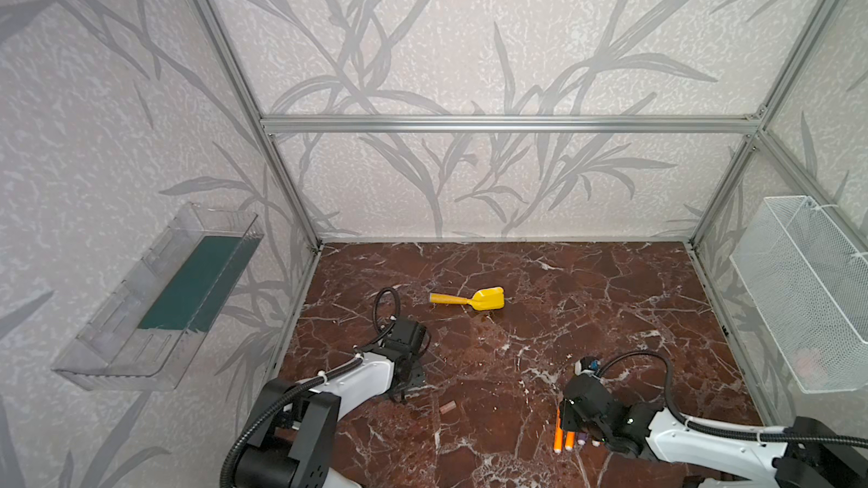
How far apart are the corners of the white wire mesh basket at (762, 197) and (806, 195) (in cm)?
9.5
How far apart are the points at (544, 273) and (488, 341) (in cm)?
27.8
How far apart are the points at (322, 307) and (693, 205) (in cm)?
110.1
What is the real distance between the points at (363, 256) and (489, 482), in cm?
72.3
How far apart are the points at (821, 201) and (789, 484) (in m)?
0.619
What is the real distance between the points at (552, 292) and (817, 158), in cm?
65.0
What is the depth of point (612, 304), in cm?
108.9
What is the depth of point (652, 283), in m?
1.153
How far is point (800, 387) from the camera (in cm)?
72.9
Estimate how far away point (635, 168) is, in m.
1.103
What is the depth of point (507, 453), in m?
0.841
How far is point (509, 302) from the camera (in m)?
1.090
